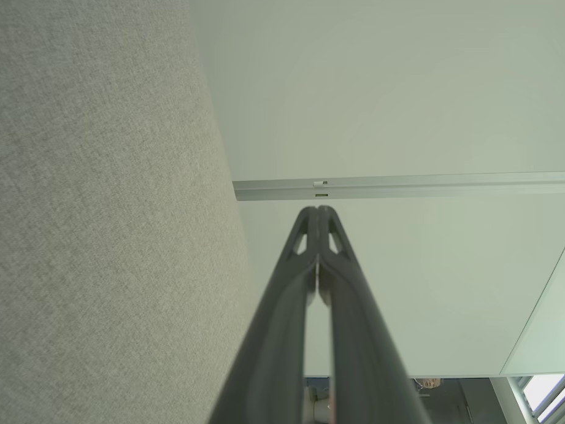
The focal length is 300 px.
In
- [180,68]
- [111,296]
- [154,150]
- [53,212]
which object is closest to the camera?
[53,212]

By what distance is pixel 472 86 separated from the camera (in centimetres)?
55.7

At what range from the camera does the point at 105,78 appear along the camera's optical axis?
19.7cm

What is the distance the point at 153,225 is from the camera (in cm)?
24.6

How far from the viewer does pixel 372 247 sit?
33.52 inches

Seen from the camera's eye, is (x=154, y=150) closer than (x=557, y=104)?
Yes

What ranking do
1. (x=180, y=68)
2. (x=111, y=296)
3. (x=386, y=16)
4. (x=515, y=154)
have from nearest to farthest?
(x=111, y=296) < (x=180, y=68) < (x=386, y=16) < (x=515, y=154)

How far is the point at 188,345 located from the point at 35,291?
0.561ft

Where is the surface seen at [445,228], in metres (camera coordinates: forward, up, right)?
(0.768, -0.044, 0.438)

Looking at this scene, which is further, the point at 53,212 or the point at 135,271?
the point at 135,271

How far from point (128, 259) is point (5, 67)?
13.0cm

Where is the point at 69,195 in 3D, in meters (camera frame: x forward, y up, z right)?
(0.172, 0.009, -0.117)

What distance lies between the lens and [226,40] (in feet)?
1.99

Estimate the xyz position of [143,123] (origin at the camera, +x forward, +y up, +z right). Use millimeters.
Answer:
(235, 69, -106)

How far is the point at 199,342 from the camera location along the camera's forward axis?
1.038ft

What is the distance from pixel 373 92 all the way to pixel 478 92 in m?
0.21

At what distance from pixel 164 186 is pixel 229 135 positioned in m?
0.50

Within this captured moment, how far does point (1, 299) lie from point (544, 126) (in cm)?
84.1

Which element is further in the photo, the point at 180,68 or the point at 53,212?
the point at 180,68

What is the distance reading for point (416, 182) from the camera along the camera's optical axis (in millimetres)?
709

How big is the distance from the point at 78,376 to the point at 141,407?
2.85 inches

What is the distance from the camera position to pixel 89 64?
184 millimetres

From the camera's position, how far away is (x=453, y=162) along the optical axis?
0.66 metres
